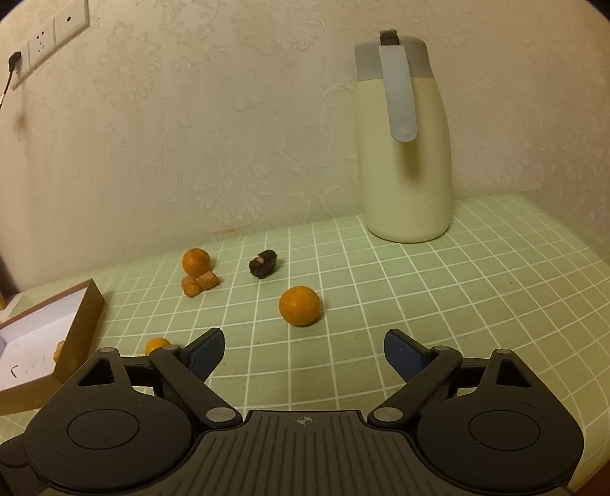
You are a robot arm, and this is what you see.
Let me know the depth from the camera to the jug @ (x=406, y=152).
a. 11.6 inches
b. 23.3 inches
a
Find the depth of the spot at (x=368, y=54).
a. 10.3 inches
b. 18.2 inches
a
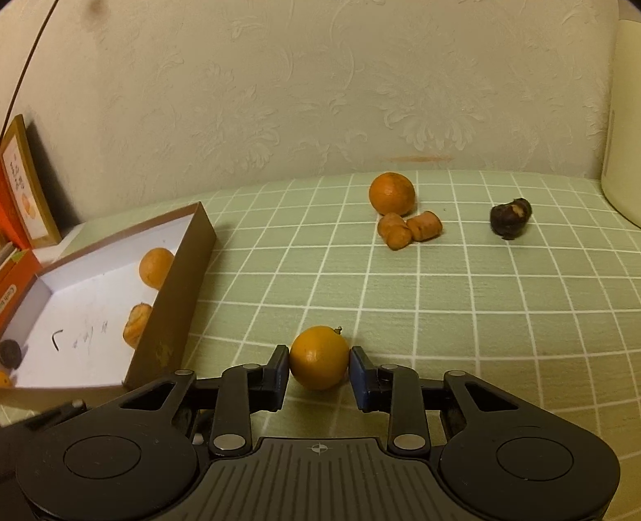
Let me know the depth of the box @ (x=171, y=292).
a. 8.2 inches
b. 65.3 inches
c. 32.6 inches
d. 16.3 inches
a
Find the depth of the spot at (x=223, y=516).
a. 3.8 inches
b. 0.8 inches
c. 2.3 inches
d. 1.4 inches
d
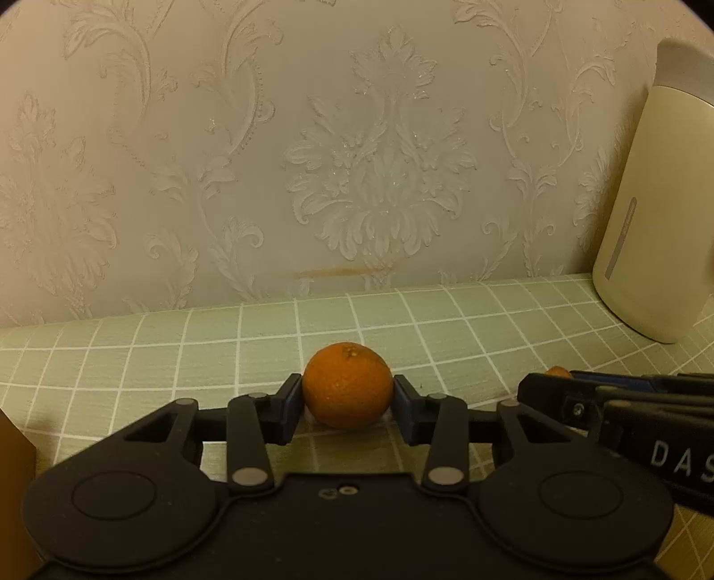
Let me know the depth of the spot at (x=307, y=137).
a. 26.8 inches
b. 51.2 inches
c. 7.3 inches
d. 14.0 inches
c
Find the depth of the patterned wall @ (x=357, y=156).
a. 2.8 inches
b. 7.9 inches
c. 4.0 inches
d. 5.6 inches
b
